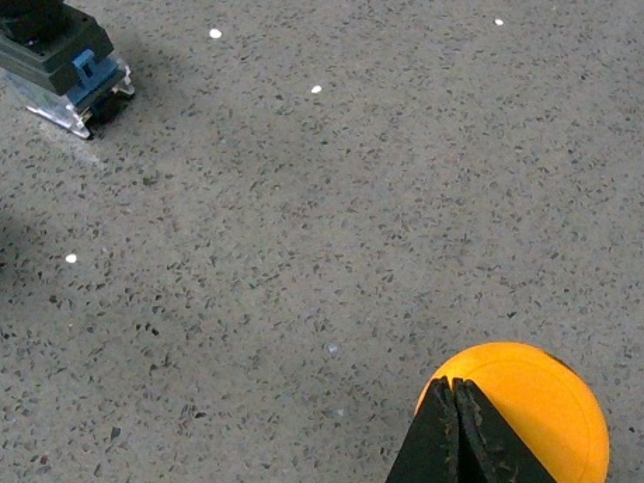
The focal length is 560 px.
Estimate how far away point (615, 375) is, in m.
0.20
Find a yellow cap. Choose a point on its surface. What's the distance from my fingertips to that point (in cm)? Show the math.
Where the fingertips would meet: pixel (430, 396), depth ≈ 10.0 cm
Yellow cap: pixel (540, 420), depth ≈ 10.6 cm
Ahead = object depth - fingertip depth = 10.6 - 10.0 = 0.6 cm
Right of the fingertips ≈ 2.1 cm
Down from the fingertips ≈ 0.6 cm
Distance = √(ahead² + right² + down²) = √(0.6² + 2.1² + 0.6²) = 2.3 cm
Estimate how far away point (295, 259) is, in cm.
20.5
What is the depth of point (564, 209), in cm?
22.5
